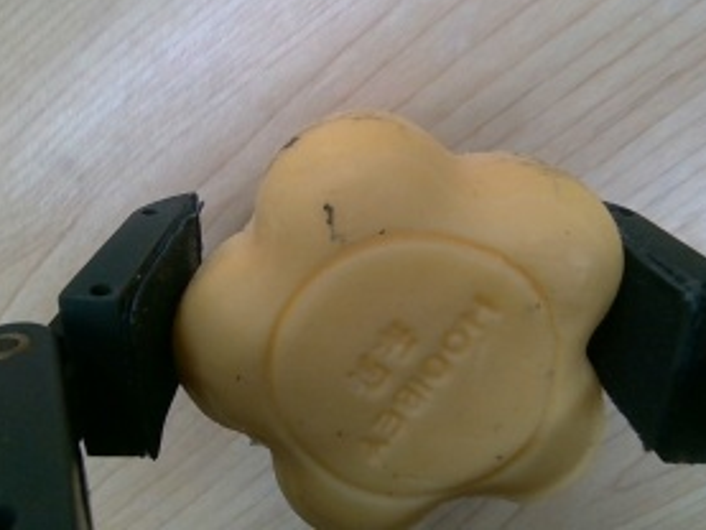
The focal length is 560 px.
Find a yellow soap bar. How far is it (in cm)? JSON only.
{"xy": [391, 314], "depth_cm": 6.0}
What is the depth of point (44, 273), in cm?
12.9
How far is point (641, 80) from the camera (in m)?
0.12
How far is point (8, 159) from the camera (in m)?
0.12
